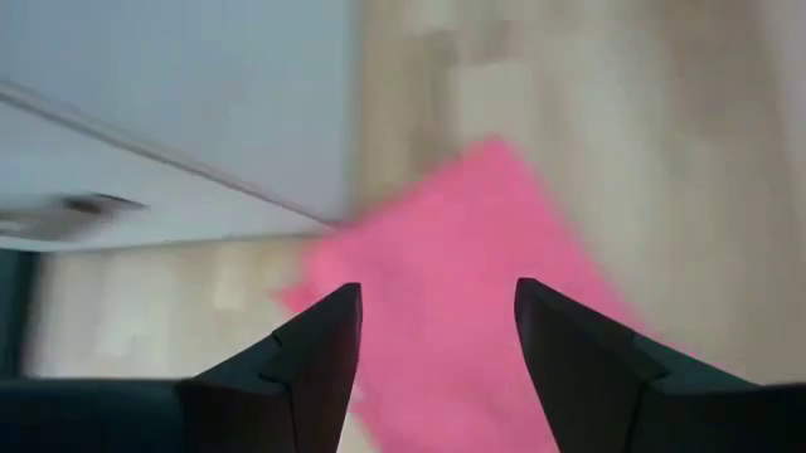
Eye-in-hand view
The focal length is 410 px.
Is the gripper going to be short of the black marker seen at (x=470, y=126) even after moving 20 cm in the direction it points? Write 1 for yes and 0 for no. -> not in the image
is there a pink towel here
Write 1 for yes and 0 for no. -> 1
